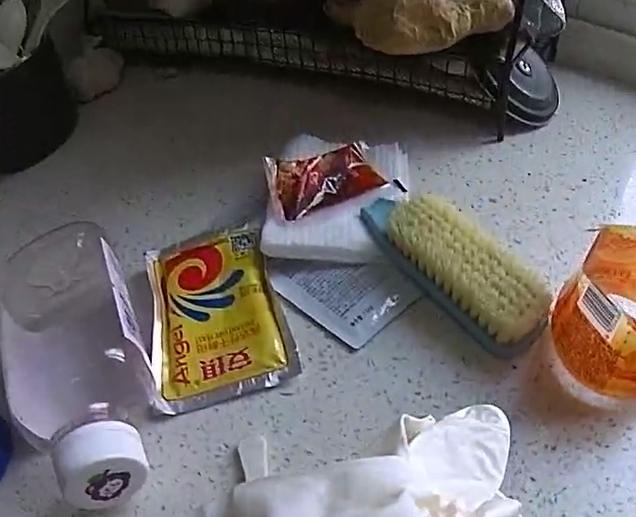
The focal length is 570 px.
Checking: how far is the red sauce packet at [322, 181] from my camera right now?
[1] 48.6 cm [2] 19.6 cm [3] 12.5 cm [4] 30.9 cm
[4] 30.9 cm
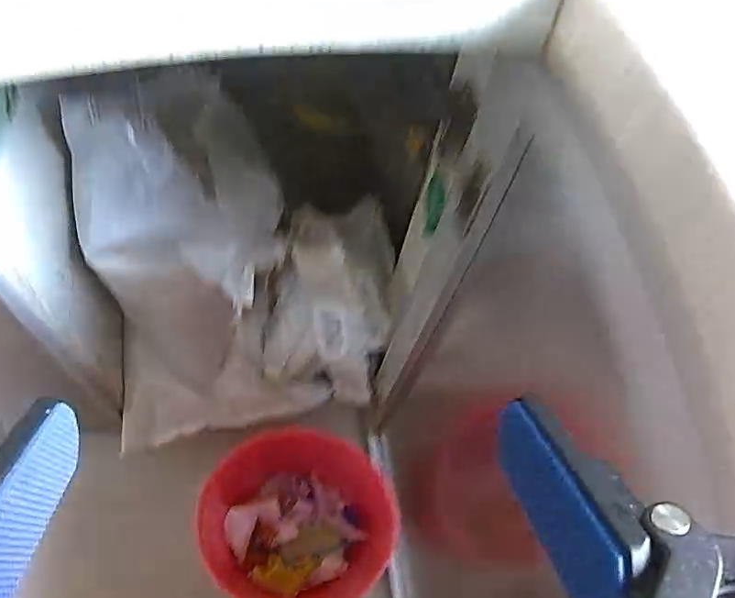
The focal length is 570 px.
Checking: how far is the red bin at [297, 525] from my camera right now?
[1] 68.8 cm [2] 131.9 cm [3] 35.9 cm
[1] 68.8 cm
